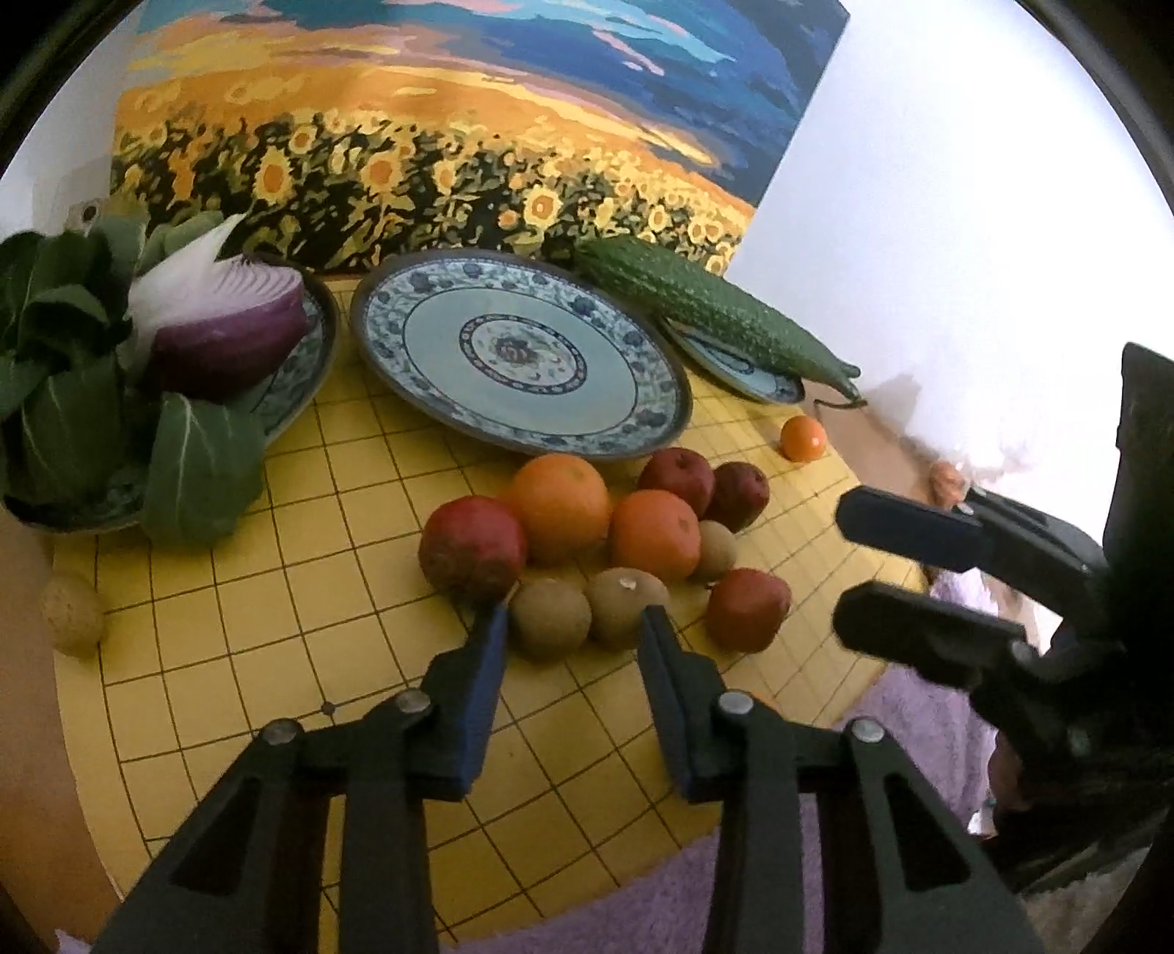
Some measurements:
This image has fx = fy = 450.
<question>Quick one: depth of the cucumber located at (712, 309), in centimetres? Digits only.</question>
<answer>27.1</answer>
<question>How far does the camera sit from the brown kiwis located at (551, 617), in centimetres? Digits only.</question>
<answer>12.0</answer>
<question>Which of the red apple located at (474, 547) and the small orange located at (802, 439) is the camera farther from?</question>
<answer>small orange</answer>
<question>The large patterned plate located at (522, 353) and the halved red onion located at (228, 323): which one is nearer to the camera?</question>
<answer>halved red onion</answer>
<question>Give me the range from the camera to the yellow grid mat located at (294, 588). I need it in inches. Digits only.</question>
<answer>4.4</answer>
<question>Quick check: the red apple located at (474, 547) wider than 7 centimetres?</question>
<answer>no</answer>
